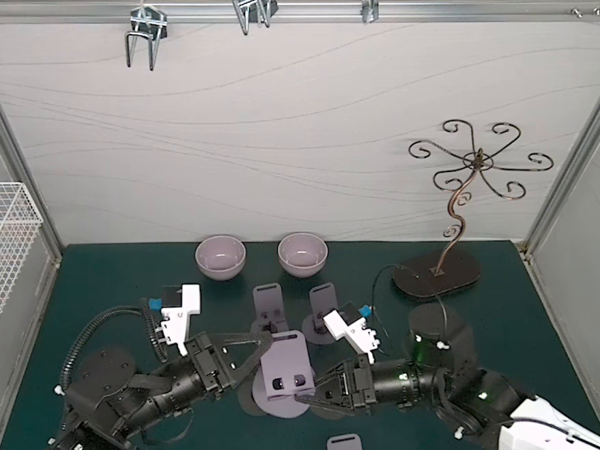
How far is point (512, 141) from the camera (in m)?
0.96
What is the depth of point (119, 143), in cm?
103.8
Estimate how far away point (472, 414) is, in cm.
56.2
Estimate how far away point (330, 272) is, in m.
1.17
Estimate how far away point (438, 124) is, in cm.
102.7
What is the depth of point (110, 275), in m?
1.18
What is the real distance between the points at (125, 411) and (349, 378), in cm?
28.2
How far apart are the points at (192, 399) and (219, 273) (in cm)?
57.9
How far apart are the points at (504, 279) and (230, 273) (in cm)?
64.8
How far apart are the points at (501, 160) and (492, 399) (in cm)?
56.3
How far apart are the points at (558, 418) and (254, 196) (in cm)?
78.9
